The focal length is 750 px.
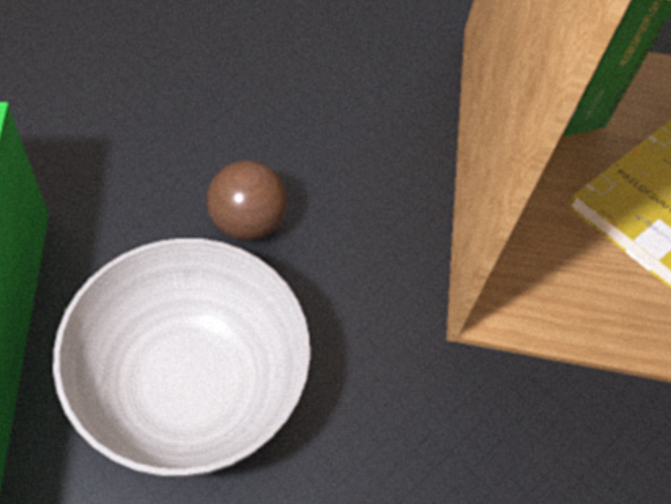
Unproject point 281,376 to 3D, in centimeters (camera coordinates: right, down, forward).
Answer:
(-3.4, 7.5, 46.1)

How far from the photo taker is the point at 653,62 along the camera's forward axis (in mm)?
676

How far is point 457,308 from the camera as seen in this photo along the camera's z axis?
1.622ft

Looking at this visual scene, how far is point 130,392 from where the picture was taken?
0.46 metres

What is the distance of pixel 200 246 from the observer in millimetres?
472

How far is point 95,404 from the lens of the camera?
440 millimetres

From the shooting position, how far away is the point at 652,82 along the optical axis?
66.2 centimetres

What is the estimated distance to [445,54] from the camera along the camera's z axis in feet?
2.19

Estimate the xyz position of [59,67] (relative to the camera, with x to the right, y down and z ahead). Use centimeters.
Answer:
(-24.0, -15.9, 61.5)

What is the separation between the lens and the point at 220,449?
1.445 ft

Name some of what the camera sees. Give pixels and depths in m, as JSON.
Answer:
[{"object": "bowl", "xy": [181, 356], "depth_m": 0.482}]
